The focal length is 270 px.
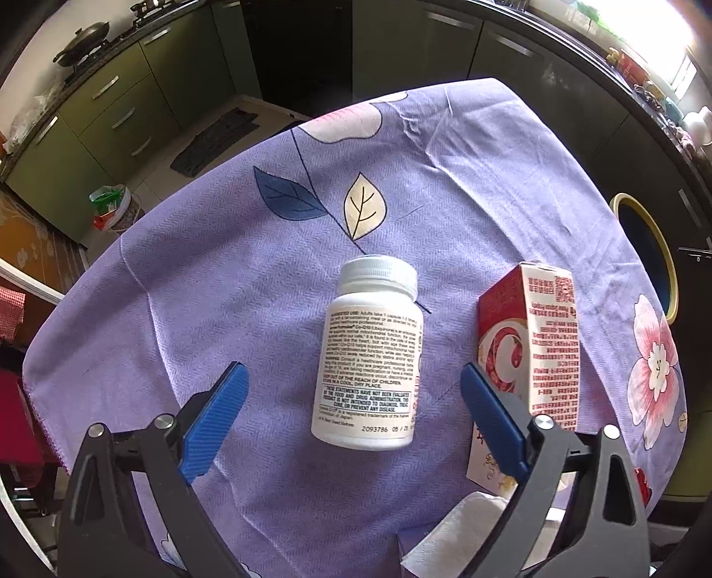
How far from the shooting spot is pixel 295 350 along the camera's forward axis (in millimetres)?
148

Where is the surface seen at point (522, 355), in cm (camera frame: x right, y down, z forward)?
(7.5, 2.8, 10.3)

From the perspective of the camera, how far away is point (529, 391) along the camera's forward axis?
3.62 inches

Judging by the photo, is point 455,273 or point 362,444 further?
point 455,273

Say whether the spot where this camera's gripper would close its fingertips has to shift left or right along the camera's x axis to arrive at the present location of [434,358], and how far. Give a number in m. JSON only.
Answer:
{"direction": "right", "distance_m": 0.046}

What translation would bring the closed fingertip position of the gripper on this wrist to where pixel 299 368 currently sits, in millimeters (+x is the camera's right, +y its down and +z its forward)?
(-30, 7, 14)

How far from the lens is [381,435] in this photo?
95mm

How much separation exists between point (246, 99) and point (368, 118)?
1588mm

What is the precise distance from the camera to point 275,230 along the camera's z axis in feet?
0.555

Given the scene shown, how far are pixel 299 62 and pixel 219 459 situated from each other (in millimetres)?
1261

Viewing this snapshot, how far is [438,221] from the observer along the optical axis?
0.176 m

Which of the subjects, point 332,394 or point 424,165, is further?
point 424,165

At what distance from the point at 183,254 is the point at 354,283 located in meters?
0.118

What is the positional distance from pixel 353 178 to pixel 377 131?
0.143 ft

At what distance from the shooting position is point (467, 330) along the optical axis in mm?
152

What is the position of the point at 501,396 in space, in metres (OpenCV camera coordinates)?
(0.053, 0.037, 0.082)

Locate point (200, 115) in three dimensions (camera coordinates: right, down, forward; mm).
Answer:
(-858, -993, 1126)

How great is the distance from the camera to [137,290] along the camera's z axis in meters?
0.147

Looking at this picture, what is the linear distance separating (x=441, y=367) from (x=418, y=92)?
0.224 metres

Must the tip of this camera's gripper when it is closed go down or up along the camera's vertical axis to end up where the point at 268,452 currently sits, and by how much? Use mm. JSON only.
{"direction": "down", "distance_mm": 55}

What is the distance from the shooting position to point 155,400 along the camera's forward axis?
0.438ft

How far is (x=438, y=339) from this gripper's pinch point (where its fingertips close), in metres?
0.054

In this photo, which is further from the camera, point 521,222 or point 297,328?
point 521,222

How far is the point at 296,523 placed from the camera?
0.113 meters

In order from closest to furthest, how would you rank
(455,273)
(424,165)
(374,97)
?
1. (455,273)
2. (424,165)
3. (374,97)

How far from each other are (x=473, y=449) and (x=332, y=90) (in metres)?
1.182

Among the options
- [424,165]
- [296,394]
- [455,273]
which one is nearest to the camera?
[296,394]
